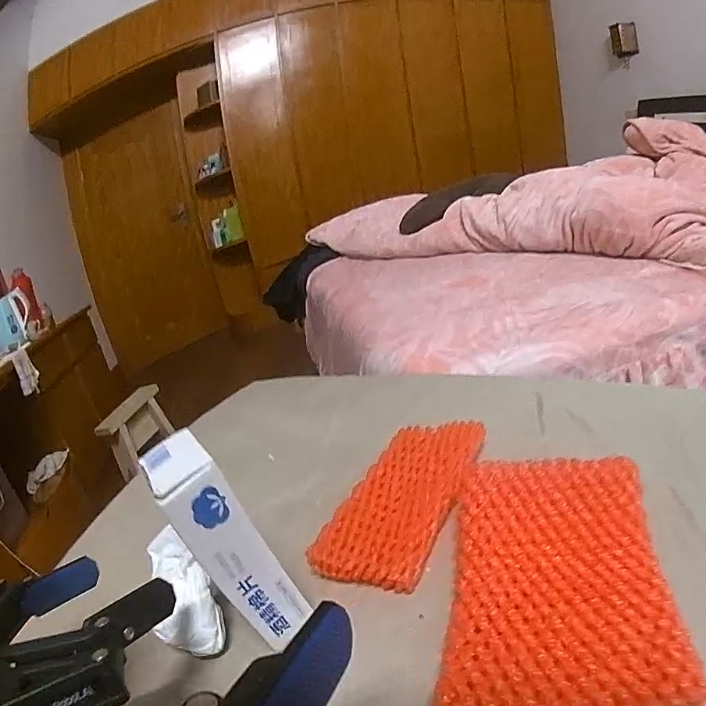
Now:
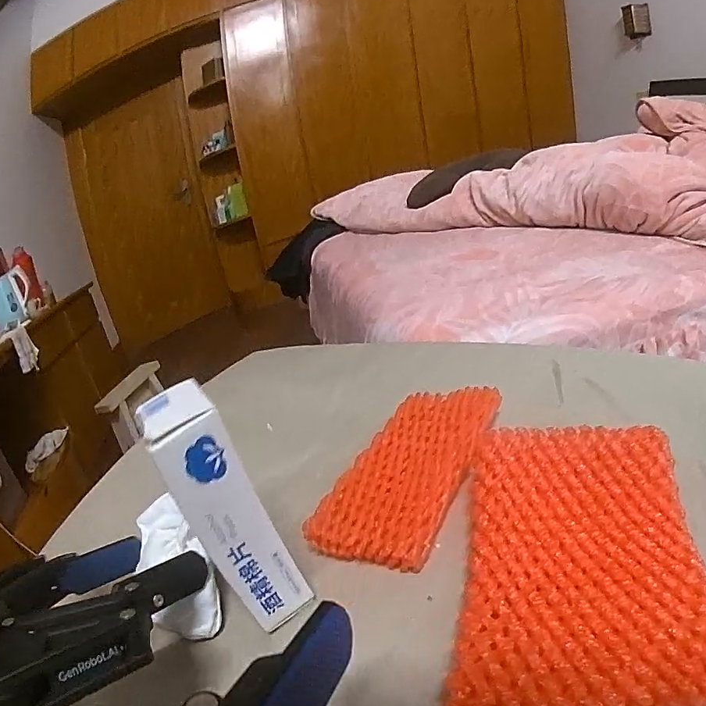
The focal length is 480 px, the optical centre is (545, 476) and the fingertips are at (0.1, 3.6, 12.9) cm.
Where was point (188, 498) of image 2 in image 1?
[197, 542]
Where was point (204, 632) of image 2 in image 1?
[208, 651]
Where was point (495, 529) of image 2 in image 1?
[478, 554]
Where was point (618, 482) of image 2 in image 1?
[590, 509]
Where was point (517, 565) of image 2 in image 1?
[498, 585]
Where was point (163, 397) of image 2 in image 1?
[164, 448]
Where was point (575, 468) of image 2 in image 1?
[551, 497]
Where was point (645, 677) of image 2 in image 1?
[608, 683]
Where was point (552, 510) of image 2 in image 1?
[530, 536]
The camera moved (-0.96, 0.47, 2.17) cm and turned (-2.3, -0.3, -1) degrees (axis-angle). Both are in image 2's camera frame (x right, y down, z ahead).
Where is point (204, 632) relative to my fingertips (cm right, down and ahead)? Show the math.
In image 1: (208, 651)
Lens distortion: too large to triangulate
Estimated depth ~ 17.5 cm
Right of the camera ~ -16.2 cm
Down from the camera ~ 7.4 cm
From the fingertips = (right, down, depth) - fingertips = (-16.2, 7.4, 17.5) - (0.1, 3.6, 12.9) = (-16.3, 3.8, 4.6) cm
Is that point where the fingertips would close? no
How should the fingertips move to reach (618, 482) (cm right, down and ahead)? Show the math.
In image 1: (590, 509)
Lens distortion: small
With the camera's turn undone = (590, 509) rotated by (2.3, 0.3, 1) degrees = (592, 490)
Parallax in x = 592 - 618 = -26 px
Pixels from centre = 592 - 545 = 47 px
Depth = (focal length * move right - pixels from centre * move ahead) / parallax = (480 * (-0.96) - 47 * 2.17) / (-26) = (-460.8 - 101.99) / (-26) = -562.79 / (-26) = 21.6 cm
Right of the camera = (x - centre x) * depth / focal length = (618 - 545) * 21.6 / 480 = 3.3 cm
Down from the camera = (y - centre y) * depth / focal length = (482 - 476) * 21.6 / 480 = 0.3 cm
From the fingertips = (right, down, depth) - fingertips = (3.3, 0.3, 21.6) - (0.1, 3.6, 12.9) = (3.2, -3.3, 8.7) cm
Is that point where the fingertips would close? no
